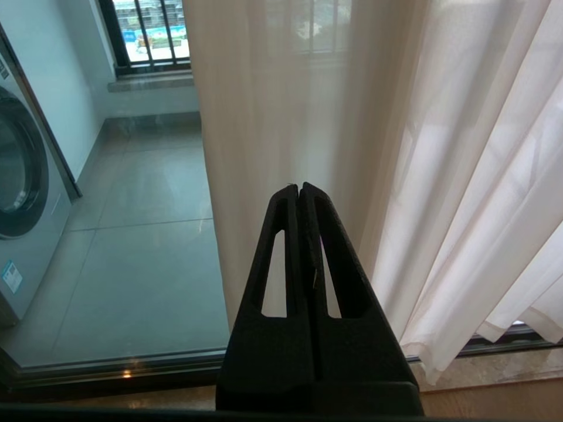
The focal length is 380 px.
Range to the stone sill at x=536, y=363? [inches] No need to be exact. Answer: 40
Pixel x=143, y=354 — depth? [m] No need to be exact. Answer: 0.84
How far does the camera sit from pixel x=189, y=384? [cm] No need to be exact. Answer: 82
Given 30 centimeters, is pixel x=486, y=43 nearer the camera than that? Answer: nope
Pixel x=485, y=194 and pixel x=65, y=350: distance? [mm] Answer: 925
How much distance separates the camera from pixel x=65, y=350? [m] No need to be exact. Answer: 0.84
